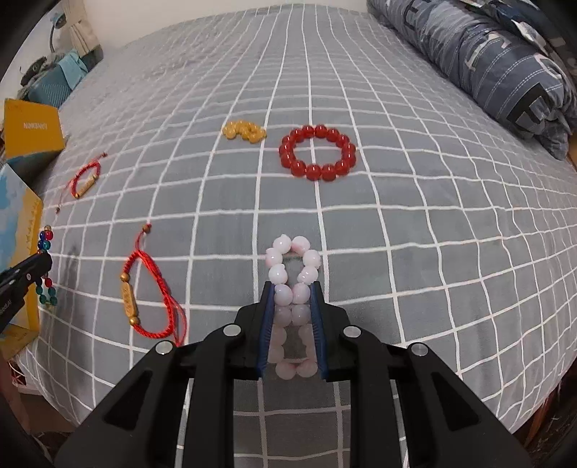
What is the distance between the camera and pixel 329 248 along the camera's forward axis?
0.523 ft

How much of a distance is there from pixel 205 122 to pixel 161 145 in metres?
0.062

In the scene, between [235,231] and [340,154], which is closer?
[235,231]

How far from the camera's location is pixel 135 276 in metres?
0.144

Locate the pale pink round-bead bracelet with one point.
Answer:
(293, 273)

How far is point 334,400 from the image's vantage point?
110 millimetres

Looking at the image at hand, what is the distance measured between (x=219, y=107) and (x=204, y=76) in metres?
0.173

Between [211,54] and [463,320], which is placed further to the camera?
[211,54]

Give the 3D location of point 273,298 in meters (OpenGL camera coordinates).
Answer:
(-0.010, -0.031, -0.107)

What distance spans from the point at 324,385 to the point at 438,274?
11.9 centimetres

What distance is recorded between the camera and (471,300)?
13.7 cm

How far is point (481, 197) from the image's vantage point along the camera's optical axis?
178 millimetres

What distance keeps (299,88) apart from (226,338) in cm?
32.3

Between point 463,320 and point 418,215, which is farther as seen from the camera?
point 418,215

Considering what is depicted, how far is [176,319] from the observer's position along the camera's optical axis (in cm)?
13.0

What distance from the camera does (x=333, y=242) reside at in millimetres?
161

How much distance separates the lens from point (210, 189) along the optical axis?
0.590 ft

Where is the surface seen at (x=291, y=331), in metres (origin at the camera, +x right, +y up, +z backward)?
(-0.002, -0.061, -0.131)
